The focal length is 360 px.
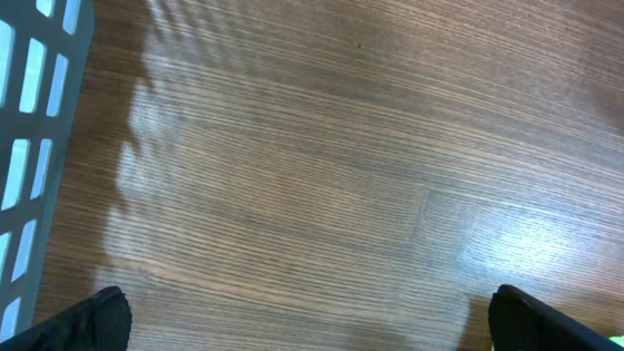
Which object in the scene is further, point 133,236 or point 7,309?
point 133,236

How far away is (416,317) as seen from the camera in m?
0.247

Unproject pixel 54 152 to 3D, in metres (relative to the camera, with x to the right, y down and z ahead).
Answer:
(-0.137, -0.012, 0.190)

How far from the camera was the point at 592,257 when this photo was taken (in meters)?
0.265

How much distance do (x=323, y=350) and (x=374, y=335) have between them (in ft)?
0.118

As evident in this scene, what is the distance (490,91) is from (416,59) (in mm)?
57

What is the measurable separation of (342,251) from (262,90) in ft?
0.372

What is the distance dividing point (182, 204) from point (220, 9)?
0.118 m

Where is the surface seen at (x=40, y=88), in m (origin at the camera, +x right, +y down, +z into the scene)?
(-0.122, -0.039, 0.162)

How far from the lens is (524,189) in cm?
25.3

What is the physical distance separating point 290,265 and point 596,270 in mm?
230

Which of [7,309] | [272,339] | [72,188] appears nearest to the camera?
[7,309]

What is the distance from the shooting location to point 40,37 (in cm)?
15.2

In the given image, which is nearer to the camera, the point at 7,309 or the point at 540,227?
the point at 7,309

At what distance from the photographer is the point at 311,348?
23.7 centimetres

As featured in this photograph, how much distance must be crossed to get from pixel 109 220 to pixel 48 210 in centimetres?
3.1

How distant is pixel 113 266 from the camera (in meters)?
0.215

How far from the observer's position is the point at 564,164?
25.6 centimetres

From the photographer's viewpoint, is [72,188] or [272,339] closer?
[72,188]

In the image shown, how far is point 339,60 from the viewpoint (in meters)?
0.227

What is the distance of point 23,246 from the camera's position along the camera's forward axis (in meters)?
0.179

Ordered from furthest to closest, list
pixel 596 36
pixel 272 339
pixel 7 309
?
pixel 596 36 > pixel 272 339 > pixel 7 309

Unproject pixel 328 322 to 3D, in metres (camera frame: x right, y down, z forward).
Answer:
(0.011, 0.097, 0.238)
